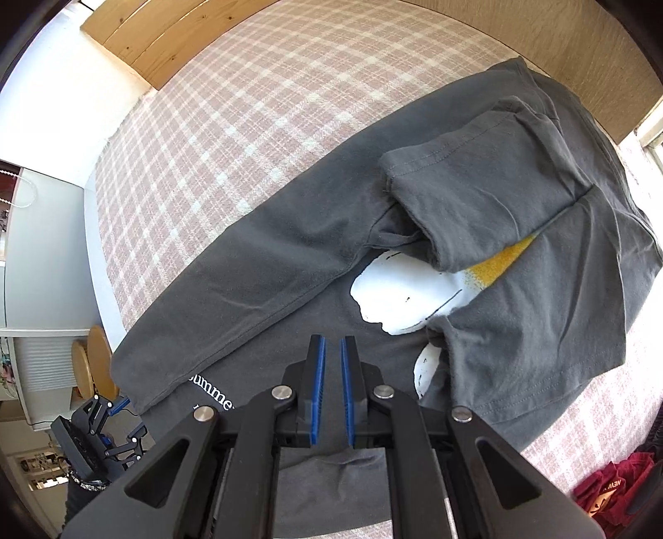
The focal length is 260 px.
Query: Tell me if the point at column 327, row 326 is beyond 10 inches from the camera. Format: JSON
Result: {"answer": false}
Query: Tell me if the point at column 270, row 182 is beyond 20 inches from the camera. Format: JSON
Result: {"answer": false}
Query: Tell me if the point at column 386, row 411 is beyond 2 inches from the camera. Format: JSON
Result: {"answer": true}
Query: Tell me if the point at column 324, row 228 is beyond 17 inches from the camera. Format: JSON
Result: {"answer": false}
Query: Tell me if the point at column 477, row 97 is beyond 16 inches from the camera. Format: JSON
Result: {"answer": false}
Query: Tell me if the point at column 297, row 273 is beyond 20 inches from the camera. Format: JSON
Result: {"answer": false}
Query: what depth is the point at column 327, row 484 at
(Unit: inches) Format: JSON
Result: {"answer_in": 7.3}
